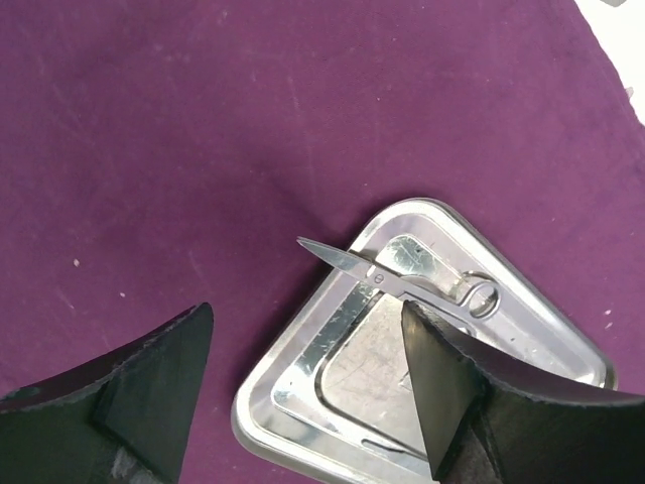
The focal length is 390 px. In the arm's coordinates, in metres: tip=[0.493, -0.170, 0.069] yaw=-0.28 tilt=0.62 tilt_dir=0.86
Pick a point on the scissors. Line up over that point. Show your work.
Scissors: at (403, 282)
Going straight down, the gripper lands at: (283, 268)
Error right in the image ≈ 0.063 m
Error up in the image ≈ -0.013 m
Image right, in the arm's axes = (cos(yaw), sin(yaw)) = (cos(-0.28), sin(-0.28)) = (0.961, -0.276)
Image up, in the arm's axes = (-sin(yaw), cos(yaw)) = (0.276, 0.961)
Move = error right × image right + error up × image up = 0.063 × (0.961, -0.276) + (-0.013) × (0.276, 0.961) = (0.057, -0.030) m
Goal = tip + move = (0.493, -0.170) + (0.057, -0.030) = (0.550, -0.200) m
Length of the move = √(0.057² + (-0.030)²) = 0.064 m
Lined up already (within 0.02 m)? 0.064 ≥ 0.02, so no
